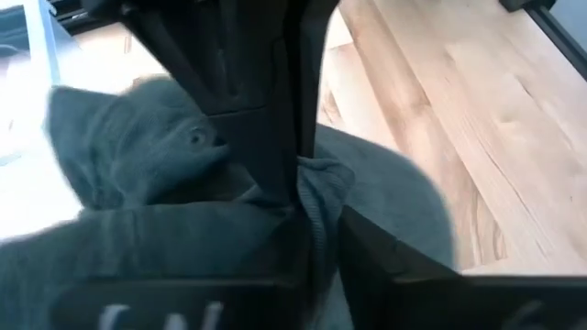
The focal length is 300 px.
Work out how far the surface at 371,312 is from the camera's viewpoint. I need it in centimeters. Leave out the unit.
6.9
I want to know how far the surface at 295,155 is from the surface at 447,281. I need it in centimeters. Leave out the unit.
6.3
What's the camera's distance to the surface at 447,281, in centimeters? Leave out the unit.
4.0
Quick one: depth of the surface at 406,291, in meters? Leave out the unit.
0.052
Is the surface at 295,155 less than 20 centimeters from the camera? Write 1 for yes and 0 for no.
1
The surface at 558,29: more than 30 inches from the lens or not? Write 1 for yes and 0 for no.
0
